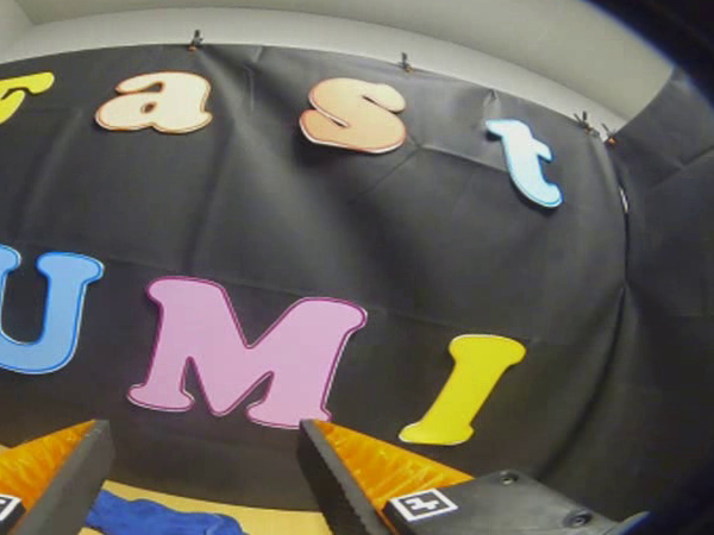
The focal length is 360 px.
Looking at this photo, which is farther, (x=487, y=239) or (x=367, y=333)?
(x=487, y=239)

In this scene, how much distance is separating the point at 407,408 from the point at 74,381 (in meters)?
0.62

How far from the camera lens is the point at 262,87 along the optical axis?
2.003 ft

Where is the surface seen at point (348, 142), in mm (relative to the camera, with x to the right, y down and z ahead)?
(4, -258, 627)

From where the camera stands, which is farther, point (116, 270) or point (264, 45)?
point (264, 45)

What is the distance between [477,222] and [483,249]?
58 millimetres

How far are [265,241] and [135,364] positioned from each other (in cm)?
31.7

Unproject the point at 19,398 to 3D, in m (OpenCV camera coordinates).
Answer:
(-0.615, 0.285, 0.408)

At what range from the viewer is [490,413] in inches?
28.26

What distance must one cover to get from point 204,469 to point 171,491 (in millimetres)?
107

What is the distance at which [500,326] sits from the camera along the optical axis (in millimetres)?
711

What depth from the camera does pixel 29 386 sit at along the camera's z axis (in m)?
0.41

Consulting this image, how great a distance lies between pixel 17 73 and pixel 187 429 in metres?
1.02

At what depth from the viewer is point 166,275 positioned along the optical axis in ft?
1.68

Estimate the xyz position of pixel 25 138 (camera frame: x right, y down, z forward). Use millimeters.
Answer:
(-611, -343, 445)

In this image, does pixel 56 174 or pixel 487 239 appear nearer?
pixel 56 174

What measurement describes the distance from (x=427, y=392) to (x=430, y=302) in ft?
0.63

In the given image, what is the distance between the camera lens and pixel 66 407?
1.424 feet

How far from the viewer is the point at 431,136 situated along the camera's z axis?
27.15 inches

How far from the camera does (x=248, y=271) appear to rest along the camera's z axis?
553 millimetres

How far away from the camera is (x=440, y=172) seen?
681 mm
